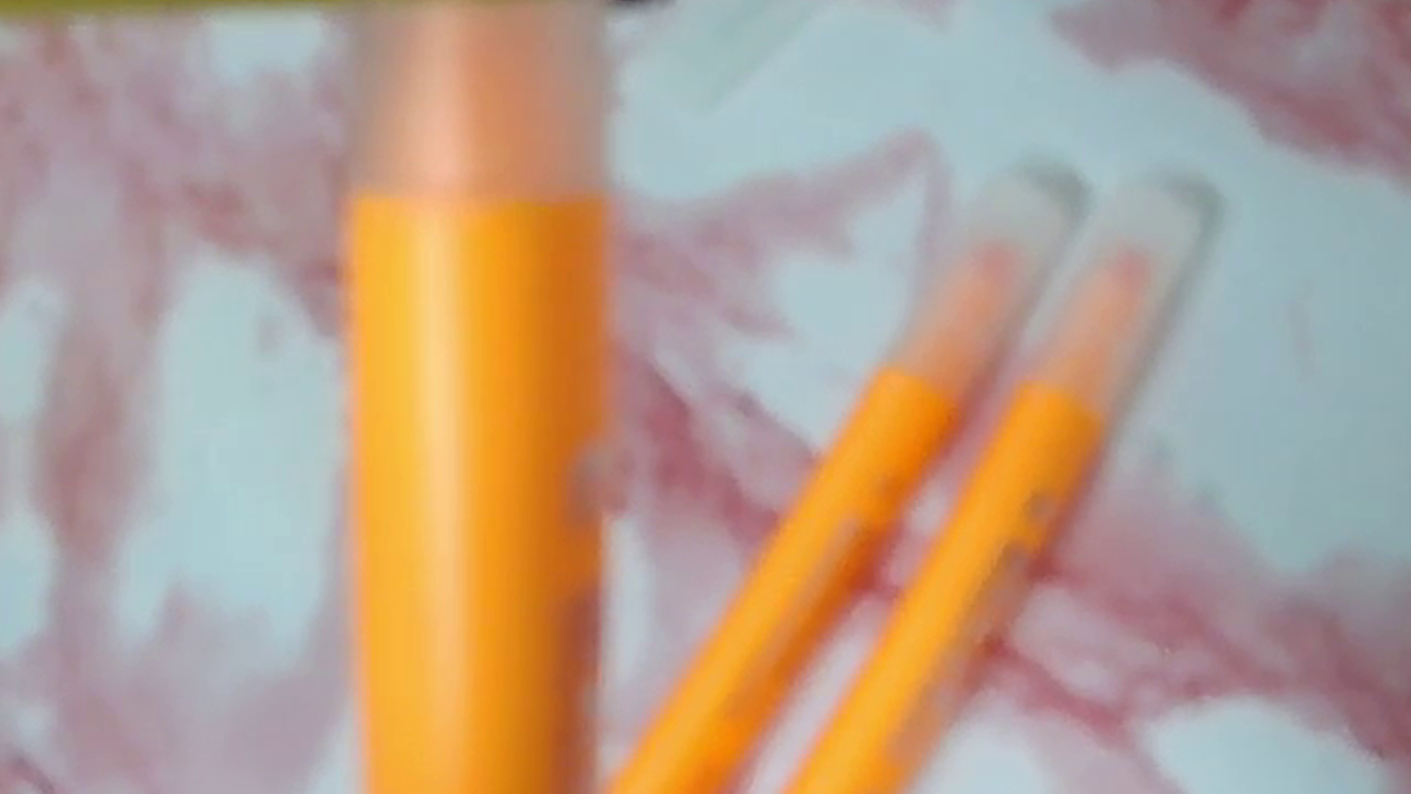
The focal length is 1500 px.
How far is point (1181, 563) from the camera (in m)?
0.200
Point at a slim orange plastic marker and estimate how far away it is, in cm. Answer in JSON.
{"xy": [469, 497], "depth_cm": 7.9}
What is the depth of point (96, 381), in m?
0.316
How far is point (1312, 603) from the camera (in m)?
0.188
